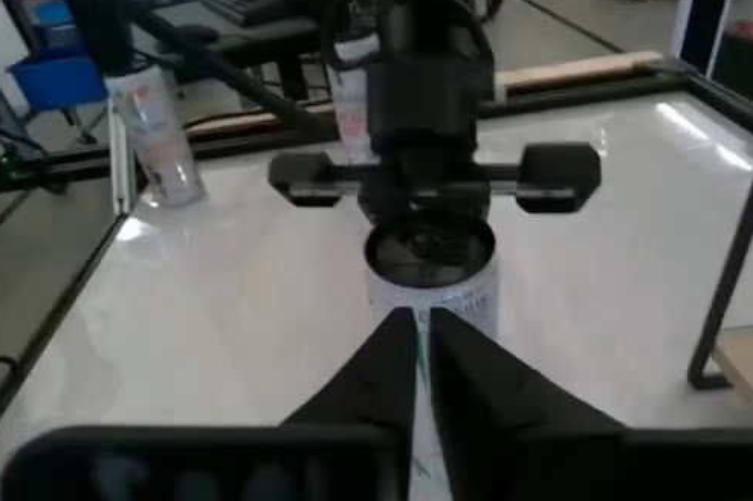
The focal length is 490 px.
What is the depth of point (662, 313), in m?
0.364
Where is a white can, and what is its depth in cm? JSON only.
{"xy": [141, 93], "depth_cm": 51.3}
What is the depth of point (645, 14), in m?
3.500
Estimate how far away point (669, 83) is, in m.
0.672
